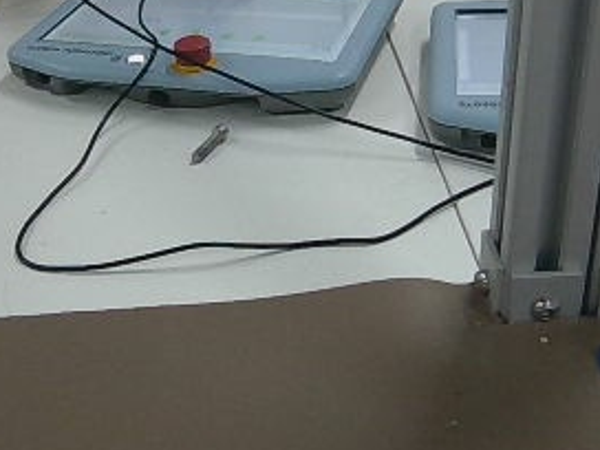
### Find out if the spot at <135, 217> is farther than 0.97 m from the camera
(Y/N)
N.

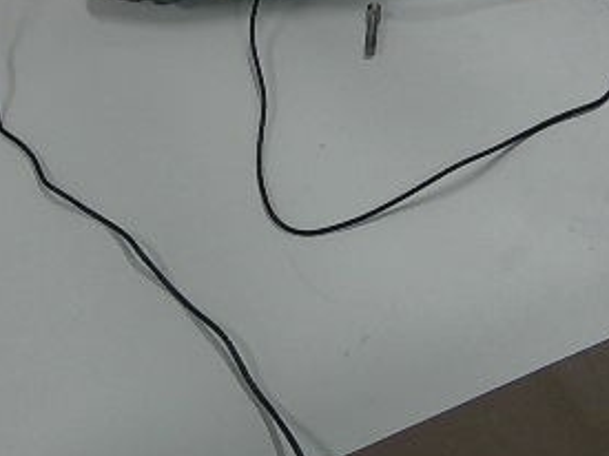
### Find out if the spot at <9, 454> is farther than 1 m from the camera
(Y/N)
N.

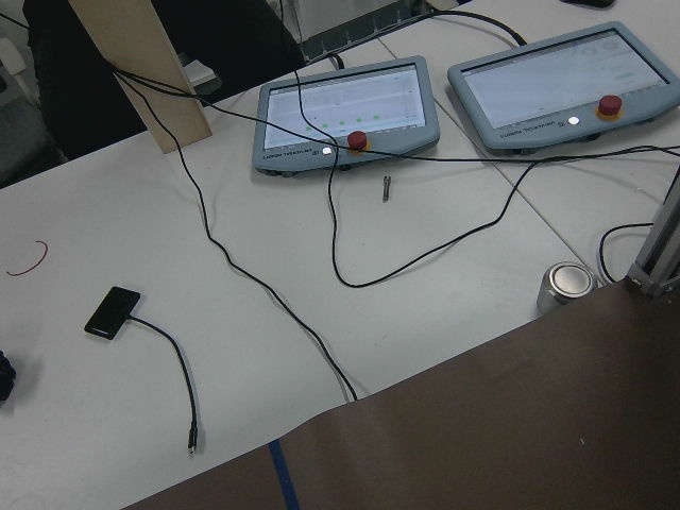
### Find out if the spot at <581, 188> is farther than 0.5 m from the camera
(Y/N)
Y.

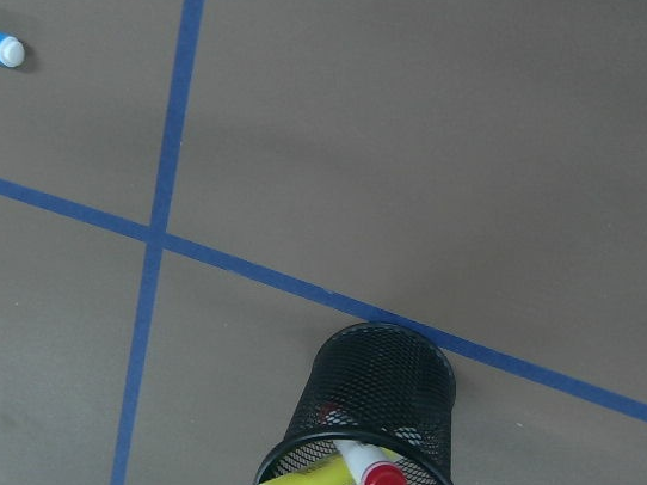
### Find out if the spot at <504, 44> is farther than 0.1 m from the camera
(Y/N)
Y.

